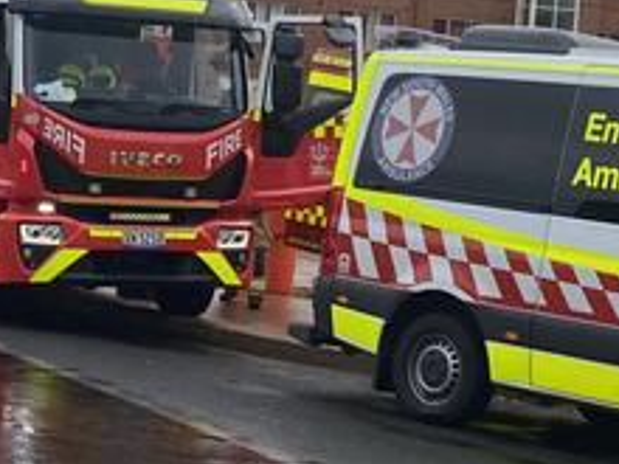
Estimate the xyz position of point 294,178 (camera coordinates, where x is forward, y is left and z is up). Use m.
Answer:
(16.59, 0.13, 0.45)

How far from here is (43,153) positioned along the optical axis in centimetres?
1523

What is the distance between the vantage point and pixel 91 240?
50.4 feet

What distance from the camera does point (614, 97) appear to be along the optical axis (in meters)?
11.1

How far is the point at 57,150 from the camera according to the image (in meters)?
15.2

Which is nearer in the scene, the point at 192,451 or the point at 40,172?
the point at 192,451

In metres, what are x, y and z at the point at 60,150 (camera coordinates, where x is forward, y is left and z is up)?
(15.25, 1.93, 0.63)

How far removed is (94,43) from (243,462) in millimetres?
6553

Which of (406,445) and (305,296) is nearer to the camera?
(406,445)

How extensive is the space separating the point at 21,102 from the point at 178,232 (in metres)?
1.61

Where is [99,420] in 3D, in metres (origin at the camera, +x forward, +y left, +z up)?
(10.90, 1.15, -1.03)

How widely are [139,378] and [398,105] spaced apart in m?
2.54

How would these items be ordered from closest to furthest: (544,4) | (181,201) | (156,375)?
(156,375) → (181,201) → (544,4)

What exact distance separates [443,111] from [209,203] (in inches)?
166

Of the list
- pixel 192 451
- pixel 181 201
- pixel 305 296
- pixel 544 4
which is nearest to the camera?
pixel 192 451

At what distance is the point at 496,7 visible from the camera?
2650 inches

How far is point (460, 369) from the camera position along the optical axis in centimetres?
1156

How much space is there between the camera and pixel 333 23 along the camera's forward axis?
16.7m

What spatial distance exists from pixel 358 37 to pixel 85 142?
311 cm

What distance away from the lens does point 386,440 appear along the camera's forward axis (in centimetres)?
1102

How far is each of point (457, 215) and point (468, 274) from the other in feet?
1.23

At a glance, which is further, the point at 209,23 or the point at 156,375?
the point at 209,23

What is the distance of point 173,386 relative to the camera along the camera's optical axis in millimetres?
12703
